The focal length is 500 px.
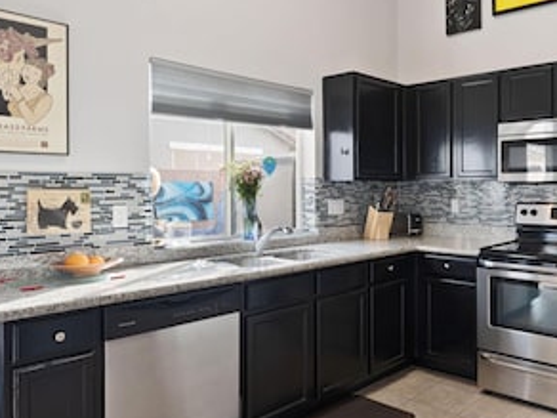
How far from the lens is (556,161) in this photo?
307 cm

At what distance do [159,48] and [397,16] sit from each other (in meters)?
2.38

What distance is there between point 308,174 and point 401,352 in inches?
59.2

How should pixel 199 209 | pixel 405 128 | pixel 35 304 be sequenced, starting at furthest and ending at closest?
pixel 405 128 → pixel 199 209 → pixel 35 304

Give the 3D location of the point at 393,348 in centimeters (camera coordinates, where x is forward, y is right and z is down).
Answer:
(353, 85, 99)

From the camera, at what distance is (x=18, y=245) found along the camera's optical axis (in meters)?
2.74

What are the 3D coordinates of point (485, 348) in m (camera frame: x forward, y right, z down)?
(3.11, 1.37, 0.92)

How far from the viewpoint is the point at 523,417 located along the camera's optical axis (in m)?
2.79

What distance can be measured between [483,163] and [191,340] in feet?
7.80

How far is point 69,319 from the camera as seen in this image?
223 centimetres

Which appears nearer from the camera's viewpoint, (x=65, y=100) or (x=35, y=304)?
(x=35, y=304)

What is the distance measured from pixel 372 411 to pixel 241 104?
84.9 inches

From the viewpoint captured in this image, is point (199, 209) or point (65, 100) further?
point (199, 209)

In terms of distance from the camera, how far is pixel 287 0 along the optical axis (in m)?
3.69

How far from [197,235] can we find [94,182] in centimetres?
73

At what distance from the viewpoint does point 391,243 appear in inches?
149

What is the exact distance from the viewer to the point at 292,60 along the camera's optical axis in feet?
12.3

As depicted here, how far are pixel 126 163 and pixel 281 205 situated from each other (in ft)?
3.97

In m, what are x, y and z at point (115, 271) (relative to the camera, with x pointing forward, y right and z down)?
(2.85, -0.78, 0.31)

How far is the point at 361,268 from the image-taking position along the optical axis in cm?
330

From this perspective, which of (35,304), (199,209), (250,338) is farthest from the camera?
(199,209)

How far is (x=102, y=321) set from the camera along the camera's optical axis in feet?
7.58
